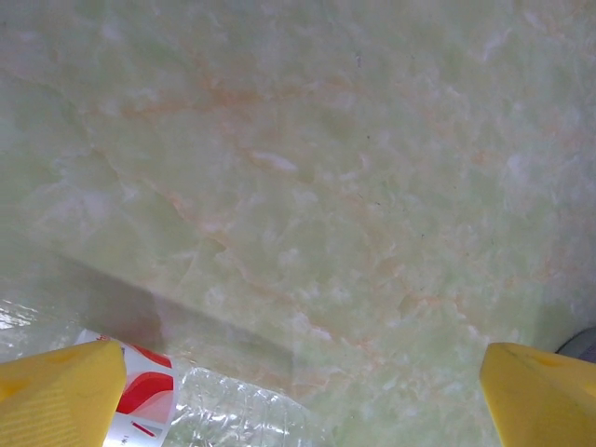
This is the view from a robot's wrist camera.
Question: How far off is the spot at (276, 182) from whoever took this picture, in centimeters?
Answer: approximately 22.9 cm

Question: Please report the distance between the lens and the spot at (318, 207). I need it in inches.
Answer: approximately 9.6 in

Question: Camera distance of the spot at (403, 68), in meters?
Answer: approximately 0.254 m

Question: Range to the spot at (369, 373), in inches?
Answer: approximately 11.1 in

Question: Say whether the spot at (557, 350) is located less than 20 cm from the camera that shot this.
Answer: no

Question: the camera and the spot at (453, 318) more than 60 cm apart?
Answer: no

